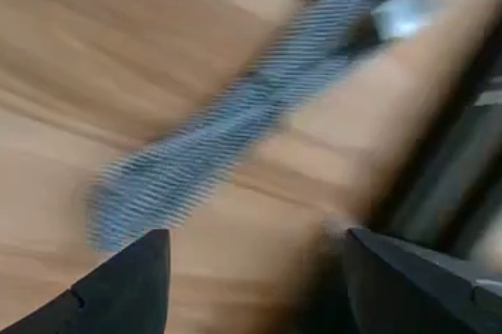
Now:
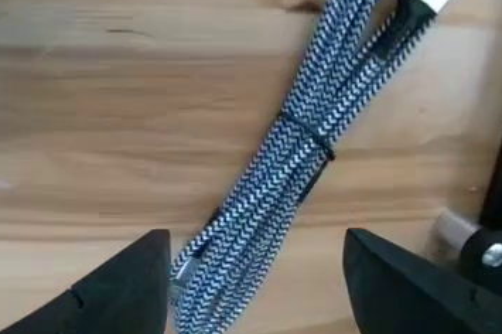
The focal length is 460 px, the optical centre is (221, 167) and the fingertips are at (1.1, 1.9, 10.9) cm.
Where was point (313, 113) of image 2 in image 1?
[278, 82]
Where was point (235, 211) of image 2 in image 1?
[183, 143]
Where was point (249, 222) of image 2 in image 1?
[192, 158]
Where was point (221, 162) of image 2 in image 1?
[181, 93]
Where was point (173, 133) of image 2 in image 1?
[153, 50]
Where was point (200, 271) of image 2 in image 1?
[132, 188]
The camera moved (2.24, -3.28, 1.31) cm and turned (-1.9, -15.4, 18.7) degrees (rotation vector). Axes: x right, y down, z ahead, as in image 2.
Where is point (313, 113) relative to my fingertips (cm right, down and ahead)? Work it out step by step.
Same point in image 1: (278, 82)
Lens distortion: small
Corrected for the turn = (278, 82) rotated by (1.9, 15.4, -18.7) degrees = (373, 24)
Shift in y = 24 - 113 = -89 px
Pixels from centre = 24 - 167 = -143 px
Depth = (focal length * move down - pixels from centre * move ahead) / shift = (460 * (-3.28) - (-143) * 1.31) / (-89) = (-1508.8 - (-187.33)) / (-89) = -1321.47 / (-89) = 14.8 cm
Right of the camera = (x - centre x) * depth / focal length = (313 - 221) * 14.8 / 460 = 3.0 cm
Down from the camera = (y - centre y) * depth / focal length = (113 - 167) * 14.8 / 460 = -1.7 cm
From the fingertips = (right, down, depth) - fingertips = (3.0, -1.7, 14.8) - (1.1, 1.9, 10.9) = (1.9, -3.6, 3.9) cm
Between the fingers? no
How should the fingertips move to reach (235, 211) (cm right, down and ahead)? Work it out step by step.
Same point in image 1: (183, 143)
Lens distortion: small
Corrected for the turn = (183, 143) rotated by (1.9, 15.4, -18.7) degrees = (297, 121)
Shift in y = 121 - 211 = -90 px
Pixels from centre = 121 - 167 = -46 px
Depth = (focal length * move down - pixels from centre * move ahead) / shift = (460 * (-3.28) - (-46) * 1.31) / (-90) = (-1508.8 - (-60.26)) / (-90) = -1448.54 / (-90) = 16.1 cm
Right of the camera = (x - centre x) * depth / focal length = (235 - 221) * 16.1 / 460 = 0.5 cm
Down from the camera = (y - centre y) * depth / focal length = (211 - 167) * 16.1 / 460 = 1.5 cm
From the fingertips = (right, down, depth) - fingertips = (0.5, 1.5, 16.1) - (1.1, 1.9, 10.9) = (-0.6, -0.4, 5.2) cm
Between the fingers? no
